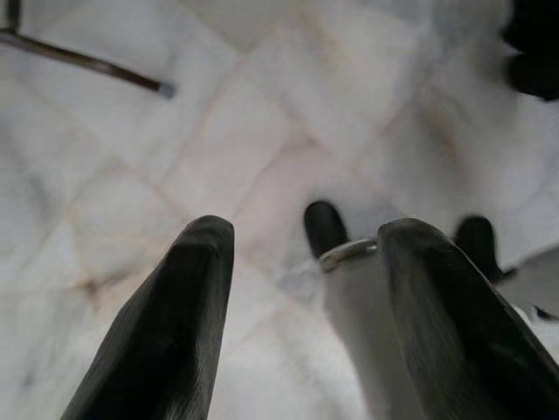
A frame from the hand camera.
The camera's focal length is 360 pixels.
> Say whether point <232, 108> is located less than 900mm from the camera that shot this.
yes
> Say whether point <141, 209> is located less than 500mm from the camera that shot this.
no
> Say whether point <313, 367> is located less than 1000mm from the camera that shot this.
yes
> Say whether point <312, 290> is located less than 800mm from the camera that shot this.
yes
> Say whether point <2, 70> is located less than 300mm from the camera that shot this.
no
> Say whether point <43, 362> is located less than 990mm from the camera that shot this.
yes
